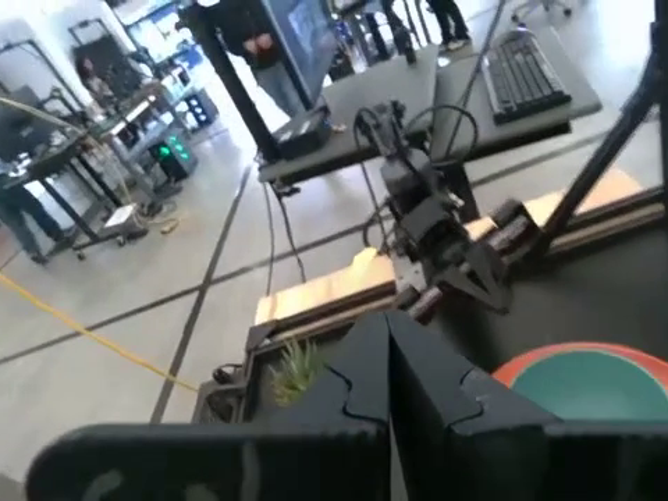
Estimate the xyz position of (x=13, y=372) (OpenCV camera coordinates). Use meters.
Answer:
(-2.303, 0.875, 3.257)

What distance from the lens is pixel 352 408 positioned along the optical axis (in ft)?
0.202

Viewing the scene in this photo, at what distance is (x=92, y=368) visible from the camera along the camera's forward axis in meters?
2.849

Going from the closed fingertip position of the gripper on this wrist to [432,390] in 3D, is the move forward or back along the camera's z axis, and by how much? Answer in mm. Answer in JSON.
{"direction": "back", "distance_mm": 41}

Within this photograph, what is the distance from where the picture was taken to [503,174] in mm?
2777

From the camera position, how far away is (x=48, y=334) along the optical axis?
3.501 metres

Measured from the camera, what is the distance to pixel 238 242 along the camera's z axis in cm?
339.8

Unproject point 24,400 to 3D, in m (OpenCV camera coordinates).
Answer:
(-1.962, 0.949, 2.872)

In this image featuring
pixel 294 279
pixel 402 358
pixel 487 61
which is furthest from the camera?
pixel 294 279

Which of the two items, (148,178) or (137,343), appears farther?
(148,178)

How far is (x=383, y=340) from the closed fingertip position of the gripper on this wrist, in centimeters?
2.3

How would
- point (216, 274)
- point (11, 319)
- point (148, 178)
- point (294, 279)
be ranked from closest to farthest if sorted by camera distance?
1. point (294, 279)
2. point (216, 274)
3. point (11, 319)
4. point (148, 178)

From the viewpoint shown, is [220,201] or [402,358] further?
[220,201]

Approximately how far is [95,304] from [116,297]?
0.719 ft

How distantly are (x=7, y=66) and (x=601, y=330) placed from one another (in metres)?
5.743

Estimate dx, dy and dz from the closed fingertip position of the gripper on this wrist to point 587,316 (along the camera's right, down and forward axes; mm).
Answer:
(330, 69, 486)

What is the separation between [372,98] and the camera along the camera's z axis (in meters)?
1.270

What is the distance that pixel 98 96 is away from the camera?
500.9 centimetres

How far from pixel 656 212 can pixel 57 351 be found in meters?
3.630

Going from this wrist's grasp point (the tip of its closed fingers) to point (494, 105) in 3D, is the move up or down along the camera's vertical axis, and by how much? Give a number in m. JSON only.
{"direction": "up", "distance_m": 0.350}

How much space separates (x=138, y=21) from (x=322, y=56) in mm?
5125

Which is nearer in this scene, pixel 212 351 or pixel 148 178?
pixel 212 351

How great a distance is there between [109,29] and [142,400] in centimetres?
456.1

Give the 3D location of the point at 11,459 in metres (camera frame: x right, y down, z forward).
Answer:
(-1.730, 1.126, 2.432)

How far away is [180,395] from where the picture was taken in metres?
2.278

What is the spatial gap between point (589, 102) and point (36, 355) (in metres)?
3.758

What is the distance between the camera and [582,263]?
0.669 m
